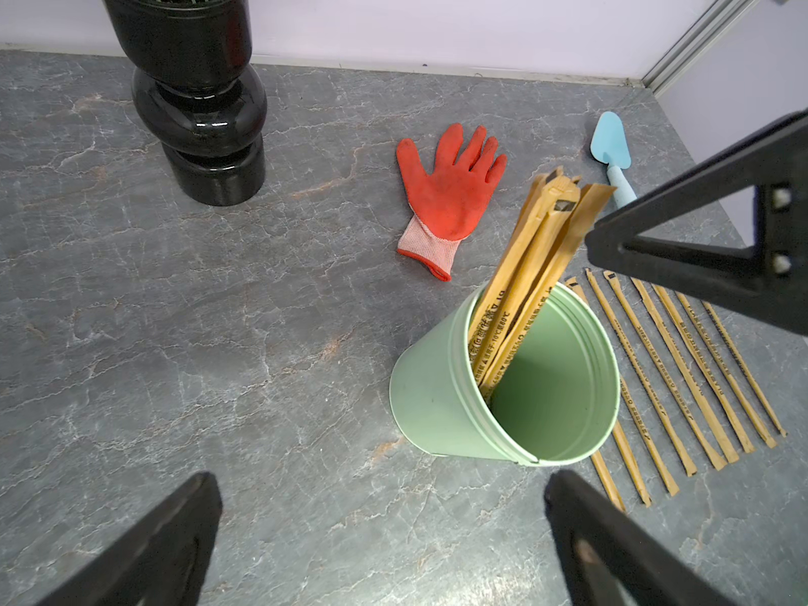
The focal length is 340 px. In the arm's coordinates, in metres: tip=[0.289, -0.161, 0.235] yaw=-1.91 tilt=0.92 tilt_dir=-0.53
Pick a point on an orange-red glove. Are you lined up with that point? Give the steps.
Orange-red glove: at (451, 194)
Spot straight below the gripper: (313, 474)
Error right in the image ≈ 0.144 m
Error up in the image ≈ 0.288 m
Image right, in the arm's axes = (cos(yaw), sin(yaw)) = (cos(-1.91), sin(-1.91)) = (-0.333, -0.943)
Image up, in the arm's axes = (-sin(yaw), cos(yaw)) = (0.943, -0.333)
Move = error right · image right + error up · image up = 0.144 · (-0.333, -0.943) + 0.288 · (0.943, -0.333) = (0.224, -0.232) m
New position = tip + move = (0.289, -0.161) + (0.224, -0.232) = (0.513, -0.393) m
Length of the move = √(0.224² + (-0.232)²) = 0.322 m
Lined up (within 0.02 m)? 0.322 ≥ 0.02, so no
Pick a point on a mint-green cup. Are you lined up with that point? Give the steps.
Mint-green cup: at (552, 377)
Spot straight below the gripper: (313, 474)
Error right in the image ≈ 0.162 m
Error up in the image ≈ 0.060 m
Image right, in the arm's axes = (cos(yaw), sin(yaw)) = (cos(-1.91), sin(-1.91)) = (-0.333, -0.943)
Image up, in the arm's axes = (-sin(yaw), cos(yaw)) = (0.943, -0.333)
Move = error right · image right + error up · image up = 0.162 · (-0.333, -0.943) + 0.060 · (0.943, -0.333) = (0.003, -0.173) m
New position = tip + move = (0.289, -0.161) + (0.003, -0.173) = (0.292, -0.334) m
Length of the move = √(0.003² + (-0.173)²) = 0.173 m
Lined up (within 0.02 m)? 0.173 ≥ 0.02, so no
